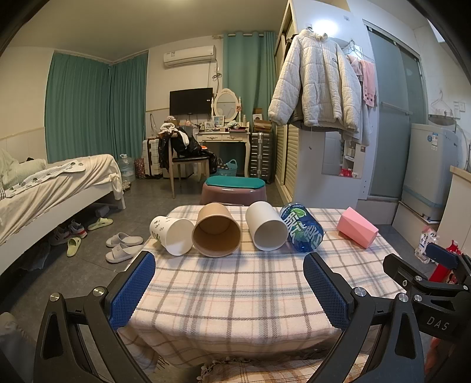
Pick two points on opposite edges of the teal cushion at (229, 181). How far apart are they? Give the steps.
Actual size ~ 30.8 cm
Opposite edges: (206, 180), (265, 184)
Size in pixels = sqrt((265 - 206)**2 + (184 - 180)**2) = 59 px
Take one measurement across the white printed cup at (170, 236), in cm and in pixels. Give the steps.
Actual size ~ 6.6 cm
Opposite edges: (169, 253), (173, 217)
Size in pixels = sqrt((173 - 169)**2 + (253 - 217)**2) = 36 px
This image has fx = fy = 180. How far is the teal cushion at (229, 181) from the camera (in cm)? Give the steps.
Distance = focal length * actual size / size in pixels = 180 * 30.8 / 59 = 94.0 cm
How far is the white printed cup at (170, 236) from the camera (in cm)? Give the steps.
Distance = focal length * actual size / size in pixels = 180 * 6.6 / 36 = 33.0 cm
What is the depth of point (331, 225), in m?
0.42
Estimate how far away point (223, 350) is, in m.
0.19
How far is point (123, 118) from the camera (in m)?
2.84
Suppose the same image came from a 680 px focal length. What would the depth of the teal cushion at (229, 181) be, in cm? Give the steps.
Distance = focal length * actual size / size in pixels = 680 * 30.8 / 59 = 355.0 cm
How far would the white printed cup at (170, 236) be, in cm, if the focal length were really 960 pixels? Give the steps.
Distance = focal length * actual size / size in pixels = 960 * 6.6 / 36 = 176.0 cm
